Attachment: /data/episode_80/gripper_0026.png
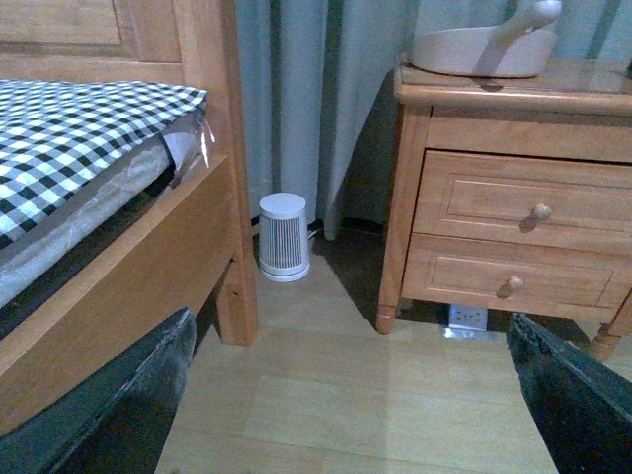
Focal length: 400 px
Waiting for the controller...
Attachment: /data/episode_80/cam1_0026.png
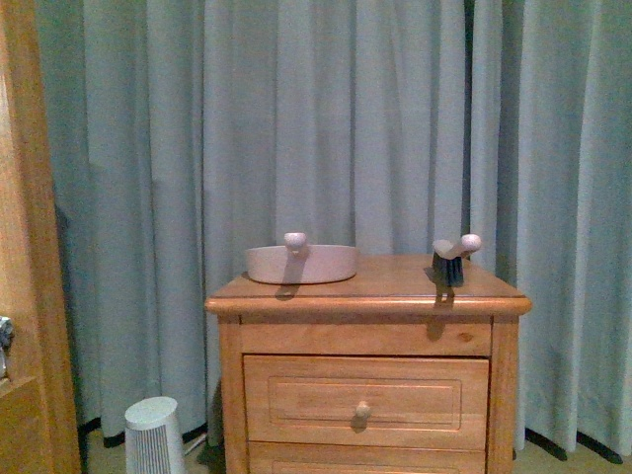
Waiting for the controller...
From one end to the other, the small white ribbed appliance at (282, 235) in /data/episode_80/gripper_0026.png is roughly 22.2 centimetres.
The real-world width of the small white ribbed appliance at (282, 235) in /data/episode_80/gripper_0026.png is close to 12.1 centimetres.
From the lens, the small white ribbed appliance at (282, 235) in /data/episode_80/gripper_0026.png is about 94.1 centimetres away.
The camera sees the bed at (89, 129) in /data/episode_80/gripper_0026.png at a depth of 32.4 centimetres.
